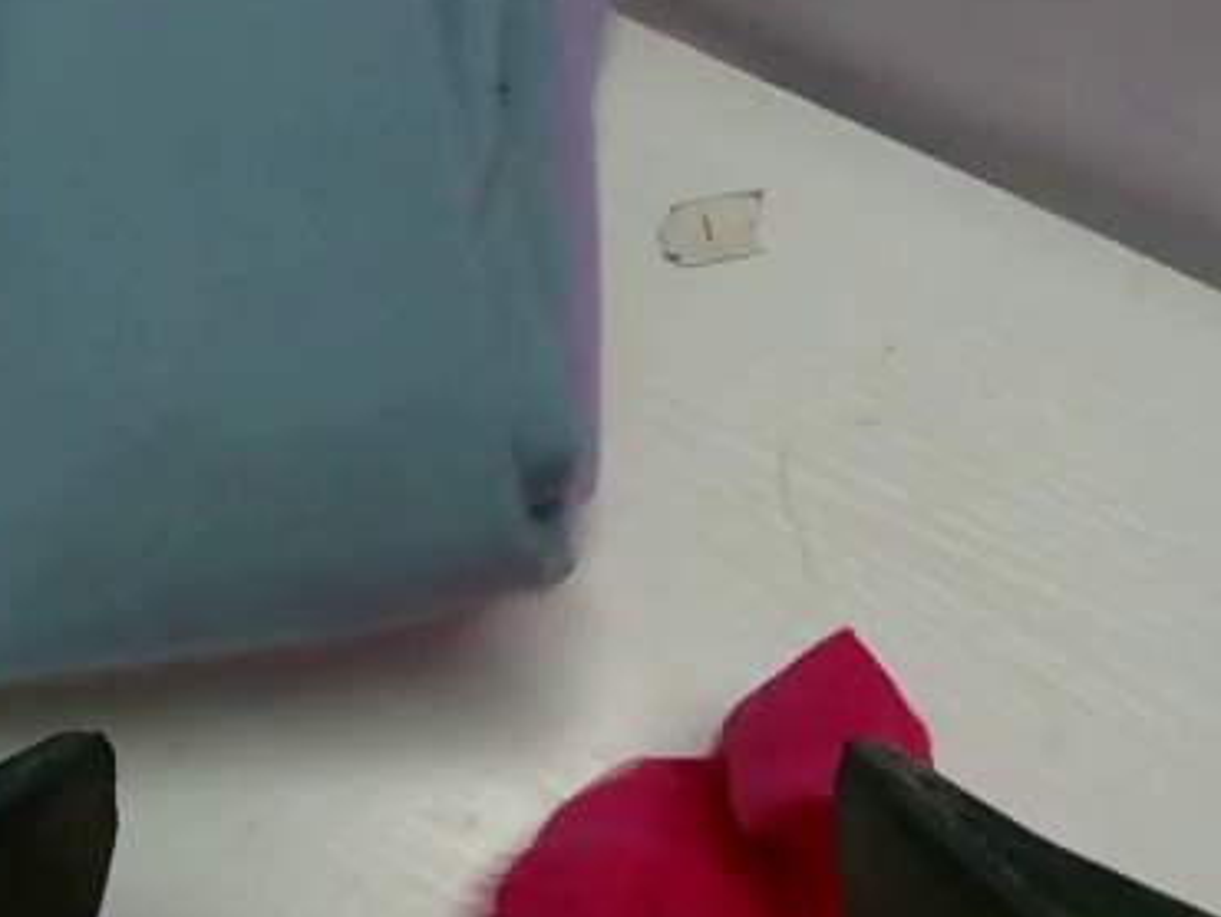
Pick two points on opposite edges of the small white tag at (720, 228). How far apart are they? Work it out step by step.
Real size ~ 2.8 cm
Opposite edges: (657, 237), (759, 224)
Size in the image = sqrt((759 - 657)**2 + (237 - 224)**2) = 103 px
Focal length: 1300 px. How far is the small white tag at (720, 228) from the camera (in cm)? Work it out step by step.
Distance from the camera = focal length * real size / size in the image = 1300 * 2.8 / 103 = 35.3 cm
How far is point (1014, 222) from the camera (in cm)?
34.8
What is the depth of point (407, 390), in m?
0.207
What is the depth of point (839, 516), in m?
0.322
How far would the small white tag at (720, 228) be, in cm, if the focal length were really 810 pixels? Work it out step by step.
Distance from the camera = focal length * real size / size in the image = 810 * 2.8 / 103 = 22.0 cm
